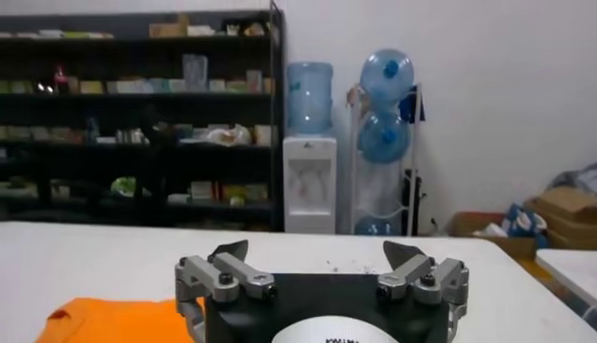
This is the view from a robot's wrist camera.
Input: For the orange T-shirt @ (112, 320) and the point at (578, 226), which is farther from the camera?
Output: the point at (578, 226)
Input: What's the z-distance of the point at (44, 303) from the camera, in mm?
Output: 461 mm
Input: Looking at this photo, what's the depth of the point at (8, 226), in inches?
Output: 29.5 in
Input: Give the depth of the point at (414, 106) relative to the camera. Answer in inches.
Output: 63.9 in
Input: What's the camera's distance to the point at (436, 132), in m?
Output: 1.992 m
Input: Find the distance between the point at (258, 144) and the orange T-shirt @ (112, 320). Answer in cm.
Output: 146.0 cm
